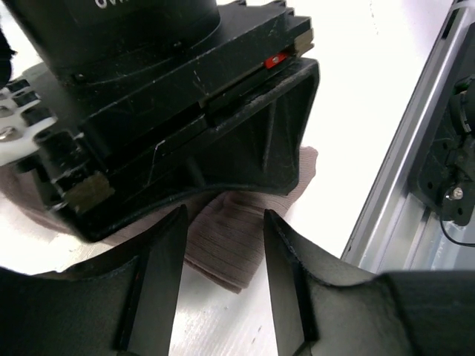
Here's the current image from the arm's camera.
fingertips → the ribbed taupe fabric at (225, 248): 2.2 centimetres.
